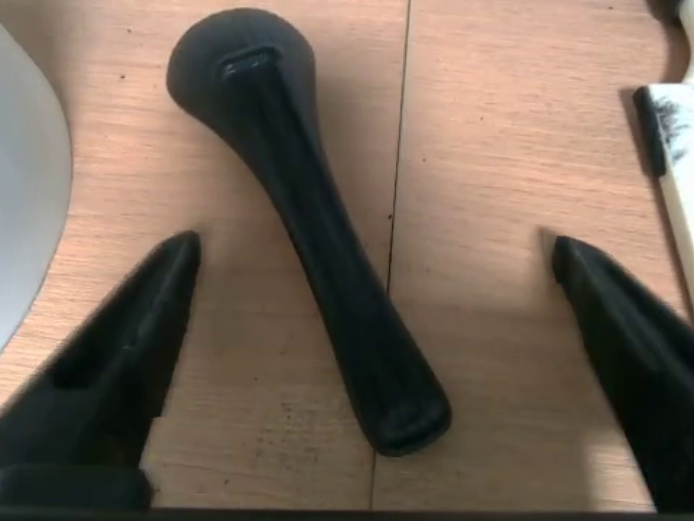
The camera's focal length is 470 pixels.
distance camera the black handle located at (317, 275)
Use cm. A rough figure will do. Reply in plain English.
The black handle located at (317, 275) sits 12 cm from the camera.
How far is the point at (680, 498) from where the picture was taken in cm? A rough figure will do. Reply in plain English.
From where the picture was taken, the point at (680, 498) is about 8 cm away.
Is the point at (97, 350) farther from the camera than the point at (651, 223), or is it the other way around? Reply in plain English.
Given the point at (97, 350) and the point at (651, 223), the farther one from the lens is the point at (651, 223).
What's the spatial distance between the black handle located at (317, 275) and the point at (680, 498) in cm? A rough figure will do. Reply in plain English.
The Euclidean distance from the black handle located at (317, 275) to the point at (680, 498) measures 9 cm.
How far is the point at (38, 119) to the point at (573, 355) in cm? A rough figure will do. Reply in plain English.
From the point at (38, 119) to the point at (573, 355) it is 17 cm.
